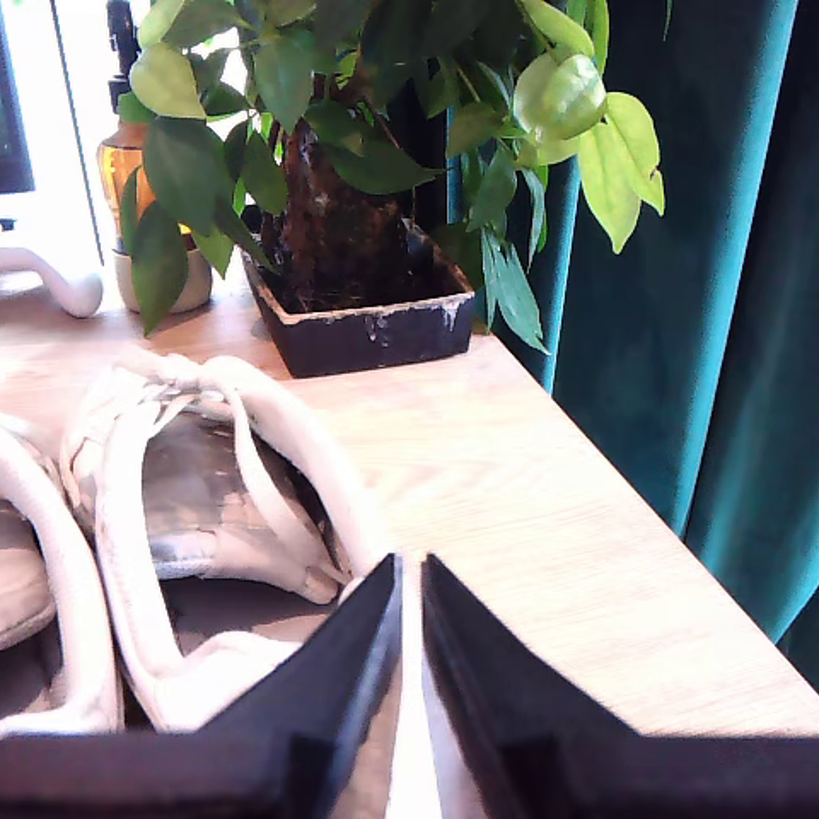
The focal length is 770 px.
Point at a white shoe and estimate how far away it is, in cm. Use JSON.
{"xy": [203, 504], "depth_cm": 25.1}
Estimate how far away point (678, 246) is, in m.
0.617
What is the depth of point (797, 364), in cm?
62.1
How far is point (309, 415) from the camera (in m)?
0.258
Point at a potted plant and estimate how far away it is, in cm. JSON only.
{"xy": [536, 127], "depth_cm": 37.4}
